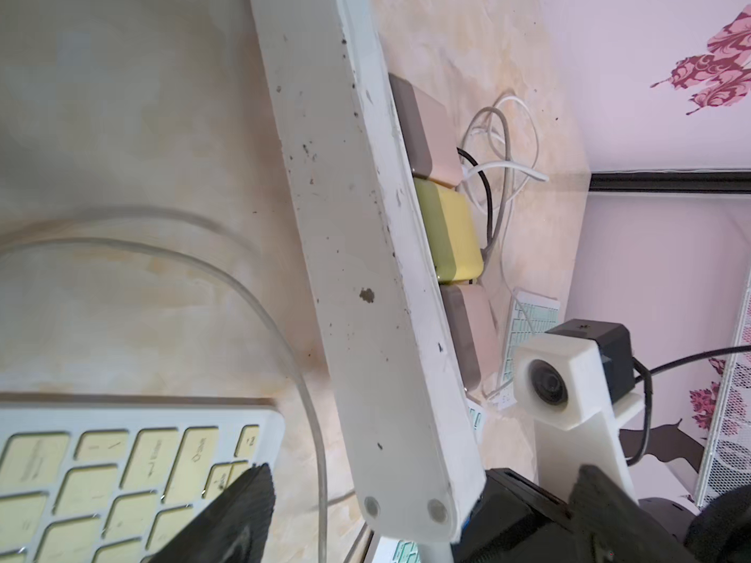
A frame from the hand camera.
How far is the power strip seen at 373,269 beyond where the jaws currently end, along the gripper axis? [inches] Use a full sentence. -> The approach depth from the fingertips to the power strip seen at 373,269 is about 1.6 in.
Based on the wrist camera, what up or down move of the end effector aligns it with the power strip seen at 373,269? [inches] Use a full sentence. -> In tool coordinates, the vertical delta from the gripper's pointing axis to the power strip seen at 373,269 is 1.6 in up.
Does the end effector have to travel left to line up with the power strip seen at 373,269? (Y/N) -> Y.
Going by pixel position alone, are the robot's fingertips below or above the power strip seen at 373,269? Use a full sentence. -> The robot's fingertips appear below the power strip seen at 373,269 in the photo.
